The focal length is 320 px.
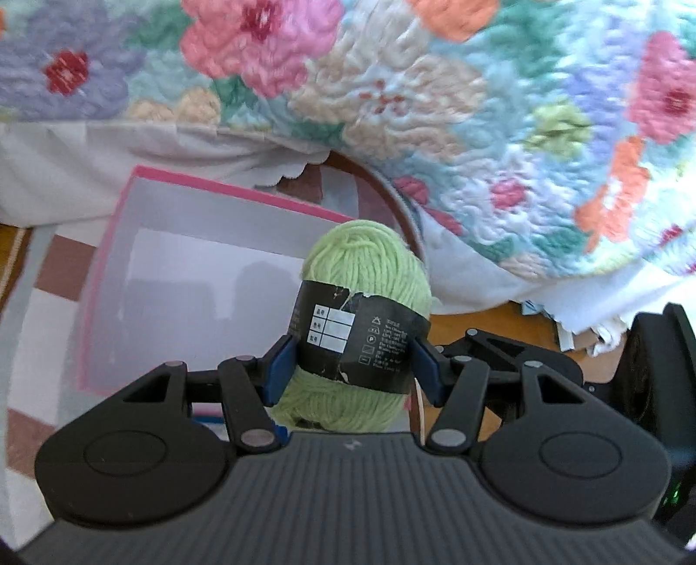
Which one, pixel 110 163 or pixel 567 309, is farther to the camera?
pixel 567 309

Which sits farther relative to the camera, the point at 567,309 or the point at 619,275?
the point at 567,309

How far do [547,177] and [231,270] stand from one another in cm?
35.8

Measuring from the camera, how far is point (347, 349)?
0.425ft

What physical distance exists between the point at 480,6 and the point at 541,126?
4.77 inches

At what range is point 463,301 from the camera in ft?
1.542

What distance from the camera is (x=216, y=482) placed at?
4.6 cm

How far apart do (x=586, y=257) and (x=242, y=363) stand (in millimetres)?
422

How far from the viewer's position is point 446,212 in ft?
1.150

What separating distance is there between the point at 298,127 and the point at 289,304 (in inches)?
8.06

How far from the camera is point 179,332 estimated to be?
11.95 inches

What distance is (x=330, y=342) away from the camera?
13.1 cm

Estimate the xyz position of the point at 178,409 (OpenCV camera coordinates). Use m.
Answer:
(-0.043, 0.035, 0.066)

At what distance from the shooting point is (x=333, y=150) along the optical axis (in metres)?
0.349

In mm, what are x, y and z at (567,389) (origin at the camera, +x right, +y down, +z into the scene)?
(60, 34, 71)

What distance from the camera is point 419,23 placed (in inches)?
6.83

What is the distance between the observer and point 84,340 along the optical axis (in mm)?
167

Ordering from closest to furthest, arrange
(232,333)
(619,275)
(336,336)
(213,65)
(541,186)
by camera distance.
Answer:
1. (336,336)
2. (213,65)
3. (541,186)
4. (232,333)
5. (619,275)

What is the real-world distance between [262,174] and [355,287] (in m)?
0.303

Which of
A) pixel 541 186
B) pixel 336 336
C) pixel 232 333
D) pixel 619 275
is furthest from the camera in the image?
pixel 619 275

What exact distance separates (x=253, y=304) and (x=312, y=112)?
0.718 feet

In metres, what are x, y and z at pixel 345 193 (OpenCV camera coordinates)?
(-0.008, -0.101, 0.426)
